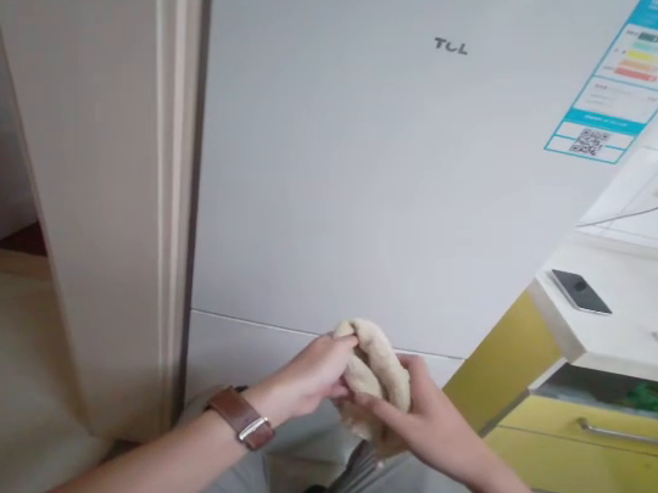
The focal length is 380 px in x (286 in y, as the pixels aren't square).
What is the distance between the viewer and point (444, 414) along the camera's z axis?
1.092ft

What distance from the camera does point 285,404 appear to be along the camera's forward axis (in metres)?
0.320

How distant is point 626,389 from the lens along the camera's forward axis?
0.835 meters

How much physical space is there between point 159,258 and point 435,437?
503 millimetres

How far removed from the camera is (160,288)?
672mm

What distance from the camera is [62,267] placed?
660 millimetres

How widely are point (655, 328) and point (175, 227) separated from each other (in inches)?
36.04

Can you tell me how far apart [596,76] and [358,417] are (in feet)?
1.737

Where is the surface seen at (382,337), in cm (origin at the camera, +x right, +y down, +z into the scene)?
(5.9, 12.6, 40.1)

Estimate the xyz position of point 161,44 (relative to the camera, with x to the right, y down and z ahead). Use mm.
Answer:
(-175, -284, 407)

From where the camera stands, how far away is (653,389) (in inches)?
33.23

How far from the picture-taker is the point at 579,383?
0.820m

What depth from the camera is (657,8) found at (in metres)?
0.329

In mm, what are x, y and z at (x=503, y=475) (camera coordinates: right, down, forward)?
(137, 236, 292)

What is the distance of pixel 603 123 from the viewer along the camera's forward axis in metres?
0.408
